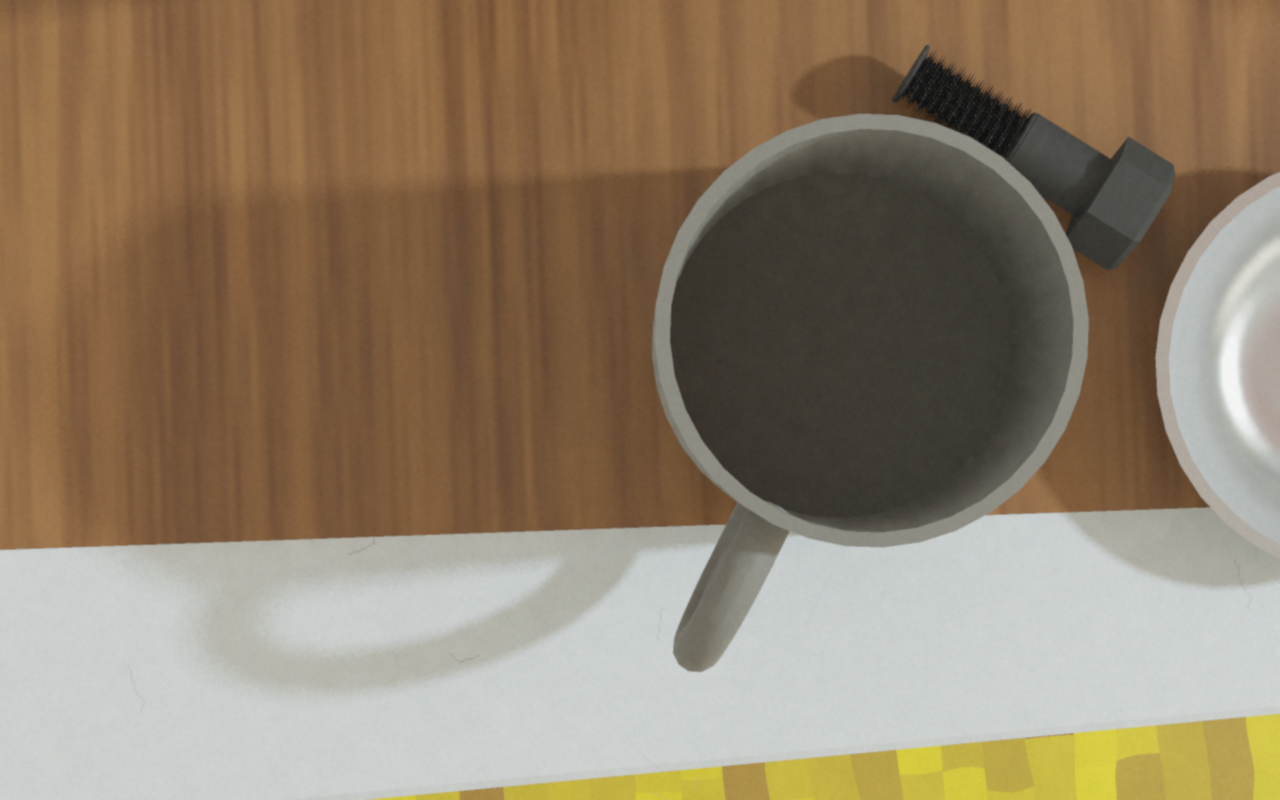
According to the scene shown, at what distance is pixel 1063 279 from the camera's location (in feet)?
1.912

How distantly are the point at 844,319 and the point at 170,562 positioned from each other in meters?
0.168

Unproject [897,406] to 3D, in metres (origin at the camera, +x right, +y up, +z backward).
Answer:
(0.060, -0.002, -0.676)

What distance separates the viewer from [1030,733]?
2.235 feet

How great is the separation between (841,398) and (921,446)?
0.071 feet

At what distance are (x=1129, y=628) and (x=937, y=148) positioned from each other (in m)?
0.148

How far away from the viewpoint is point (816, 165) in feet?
2.140

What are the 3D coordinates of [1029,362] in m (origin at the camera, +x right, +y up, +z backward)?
(0.086, 0.008, -0.642)

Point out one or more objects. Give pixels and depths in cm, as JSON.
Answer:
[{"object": "mug", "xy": [861, 346], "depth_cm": 67.7}]

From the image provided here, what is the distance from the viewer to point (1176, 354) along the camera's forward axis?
2.173ft

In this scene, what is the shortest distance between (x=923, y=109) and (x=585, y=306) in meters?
0.092

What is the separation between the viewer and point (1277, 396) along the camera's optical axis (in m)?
0.677

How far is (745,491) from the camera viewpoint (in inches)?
22.77

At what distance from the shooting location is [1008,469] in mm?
592

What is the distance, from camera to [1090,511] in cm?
68.0
